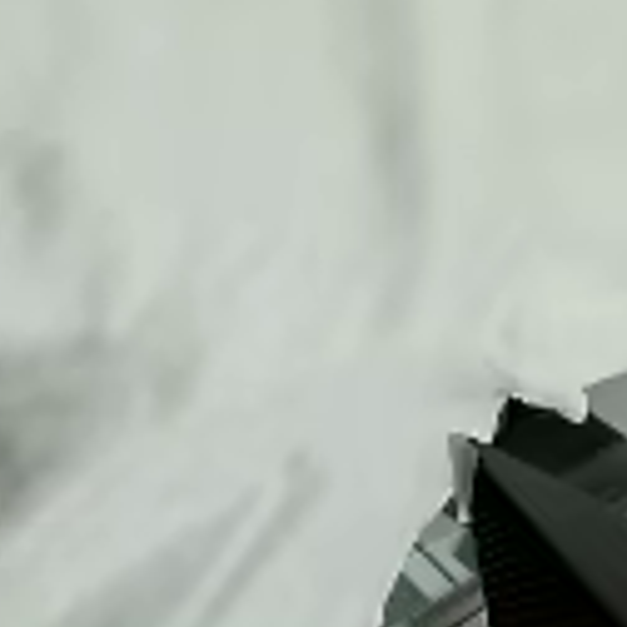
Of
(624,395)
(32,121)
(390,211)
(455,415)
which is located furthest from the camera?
(624,395)

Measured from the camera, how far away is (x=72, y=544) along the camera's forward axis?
0.22 m

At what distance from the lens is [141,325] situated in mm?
195

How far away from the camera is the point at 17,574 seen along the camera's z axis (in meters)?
0.21

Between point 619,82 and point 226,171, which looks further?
point 619,82

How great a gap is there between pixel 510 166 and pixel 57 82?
14.4cm

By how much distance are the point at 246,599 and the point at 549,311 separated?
0.401ft

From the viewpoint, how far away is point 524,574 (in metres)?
0.11

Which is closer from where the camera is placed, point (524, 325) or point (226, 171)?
point (226, 171)

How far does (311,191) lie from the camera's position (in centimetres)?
21.2

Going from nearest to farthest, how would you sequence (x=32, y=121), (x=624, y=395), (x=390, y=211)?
(x=32, y=121) → (x=390, y=211) → (x=624, y=395)

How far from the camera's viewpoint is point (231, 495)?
0.26 metres

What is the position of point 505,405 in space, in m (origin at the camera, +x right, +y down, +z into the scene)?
(0.058, 0.028, 0.374)

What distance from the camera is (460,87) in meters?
0.23

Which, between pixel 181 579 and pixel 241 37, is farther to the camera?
pixel 181 579

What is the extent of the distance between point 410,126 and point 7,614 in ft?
0.38

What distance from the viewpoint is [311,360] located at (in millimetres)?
250

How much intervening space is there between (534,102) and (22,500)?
0.457 feet

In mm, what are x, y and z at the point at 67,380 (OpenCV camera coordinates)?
(-39, 11, 187)

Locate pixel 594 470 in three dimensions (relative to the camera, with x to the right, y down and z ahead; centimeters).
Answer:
(12.7, 7.1, 55.7)

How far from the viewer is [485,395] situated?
1.141 ft

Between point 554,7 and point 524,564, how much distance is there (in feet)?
0.53

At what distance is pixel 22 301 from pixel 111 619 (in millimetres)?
101
